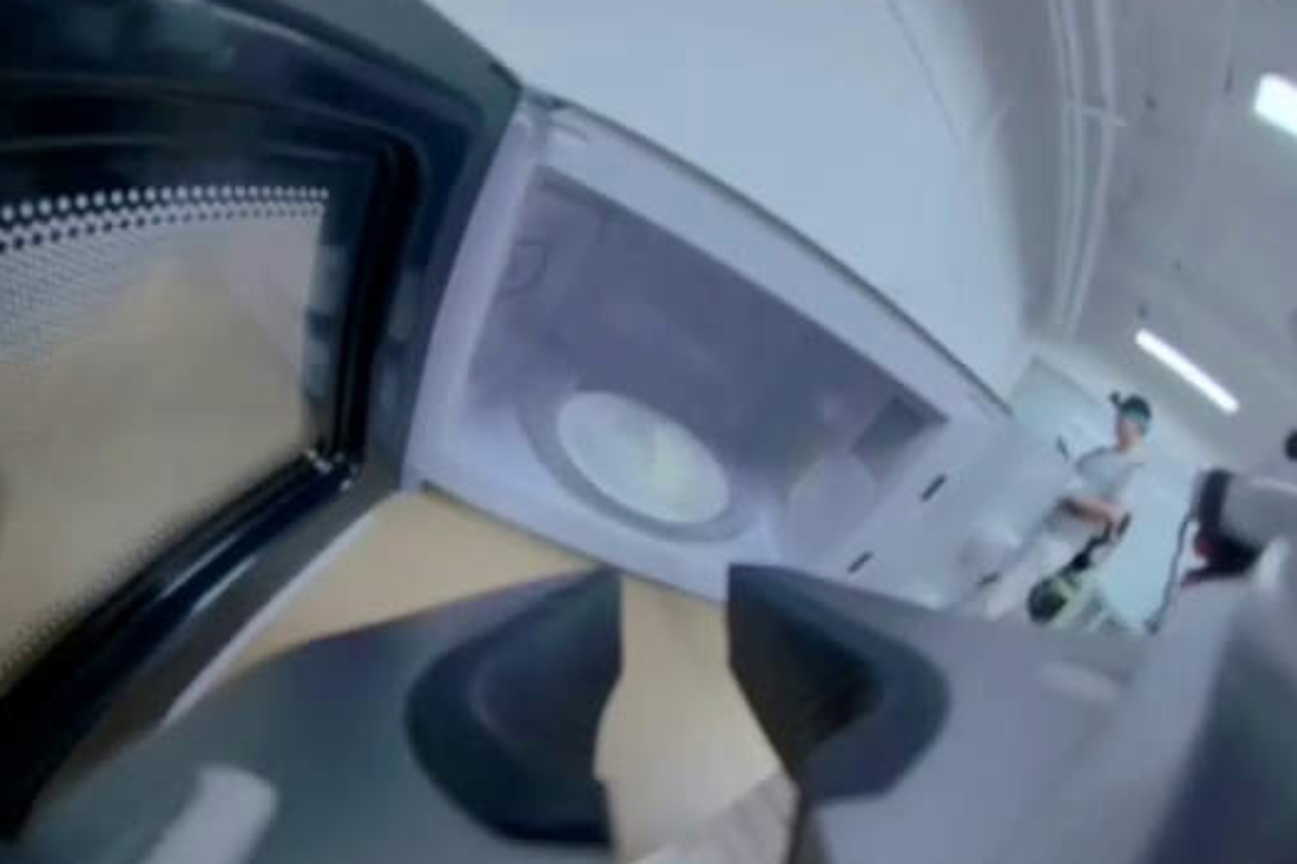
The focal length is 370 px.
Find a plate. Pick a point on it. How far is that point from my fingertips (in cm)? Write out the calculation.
Where the fingertips would meet: pixel (696, 553), depth ~ 11.0 cm
Plate: pixel (642, 459), depth ~ 28.5 cm
Forward = object depth - fingertip depth = 28.5 - 11.0 = 17.5 cm
Right of the fingertips ~ -3.0 cm
Down from the fingertips ~ 0.6 cm
Total distance = sqrt(forward**2 + right**2 + down**2) = sqrt(17.5**2 + (-3.0)**2 + 0.6**2) = 17.8 cm
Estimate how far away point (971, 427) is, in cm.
20.4
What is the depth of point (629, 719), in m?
0.166
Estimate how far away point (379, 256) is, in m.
0.115
